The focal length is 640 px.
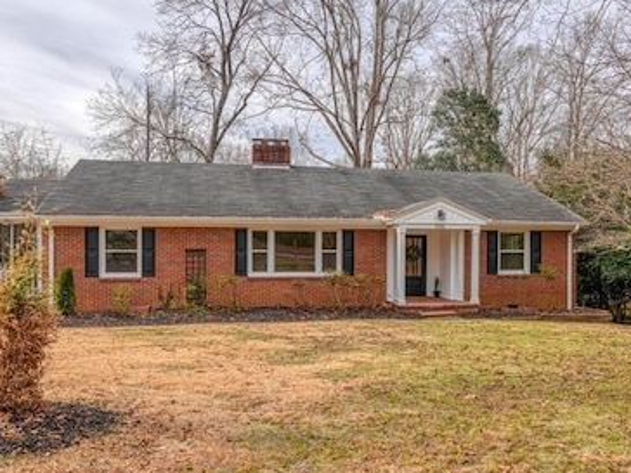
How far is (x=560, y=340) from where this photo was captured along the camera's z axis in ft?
37.7

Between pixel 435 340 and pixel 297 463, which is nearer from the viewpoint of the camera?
pixel 297 463

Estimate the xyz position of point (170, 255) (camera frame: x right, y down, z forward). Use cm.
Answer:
(-355, 48, 1585)

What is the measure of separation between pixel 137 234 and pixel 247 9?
15928 millimetres

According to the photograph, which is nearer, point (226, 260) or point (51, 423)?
point (51, 423)

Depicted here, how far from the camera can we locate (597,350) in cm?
1025

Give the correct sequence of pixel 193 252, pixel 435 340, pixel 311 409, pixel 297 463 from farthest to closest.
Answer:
pixel 193 252 → pixel 435 340 → pixel 311 409 → pixel 297 463

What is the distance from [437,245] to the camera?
724 inches

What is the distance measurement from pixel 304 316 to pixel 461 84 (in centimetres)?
1791

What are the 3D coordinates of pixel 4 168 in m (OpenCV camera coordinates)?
(-16.62, -3.59, 34.84)

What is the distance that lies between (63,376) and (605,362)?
288 inches

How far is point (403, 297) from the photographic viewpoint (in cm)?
1670

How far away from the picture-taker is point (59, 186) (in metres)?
16.5

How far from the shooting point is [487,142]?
2705 centimetres

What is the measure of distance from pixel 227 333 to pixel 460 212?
7329mm

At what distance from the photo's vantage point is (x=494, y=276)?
17780 millimetres

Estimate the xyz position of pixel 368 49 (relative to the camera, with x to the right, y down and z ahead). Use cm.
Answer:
(240, -841, 2904)

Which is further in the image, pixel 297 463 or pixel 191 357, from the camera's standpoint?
pixel 191 357

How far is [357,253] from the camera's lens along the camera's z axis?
671 inches

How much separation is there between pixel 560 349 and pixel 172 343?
644cm

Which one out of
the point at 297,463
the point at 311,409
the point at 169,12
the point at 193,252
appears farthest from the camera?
the point at 169,12

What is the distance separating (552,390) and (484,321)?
7.85 meters

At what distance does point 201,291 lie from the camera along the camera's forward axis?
15884 millimetres
